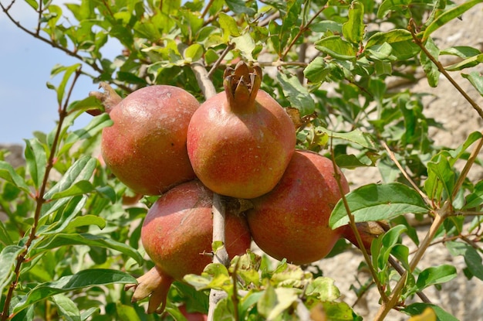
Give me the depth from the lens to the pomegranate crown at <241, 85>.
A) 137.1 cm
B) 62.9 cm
B
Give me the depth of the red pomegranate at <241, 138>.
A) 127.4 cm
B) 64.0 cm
B
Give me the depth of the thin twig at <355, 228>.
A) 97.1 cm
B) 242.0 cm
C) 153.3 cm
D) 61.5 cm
D
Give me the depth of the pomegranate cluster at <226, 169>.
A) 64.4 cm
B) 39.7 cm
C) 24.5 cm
A
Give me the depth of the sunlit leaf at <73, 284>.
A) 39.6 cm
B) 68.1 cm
B
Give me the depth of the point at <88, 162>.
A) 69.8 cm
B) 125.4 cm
A
